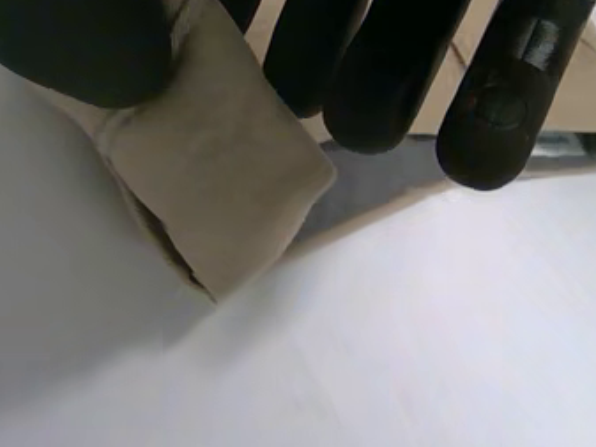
Between the surface at (x=62, y=391) and the surface at (x=513, y=205), the object deeper in the scene is the surface at (x=513, y=205).
Relative to the camera, the surface at (x=432, y=325) sits at a depth of 22.9cm.
Seen from the camera, the surface at (x=27, y=156) lies at a depth of 16.1cm.
From the lens, the surface at (x=467, y=325) is about 24.2cm away.
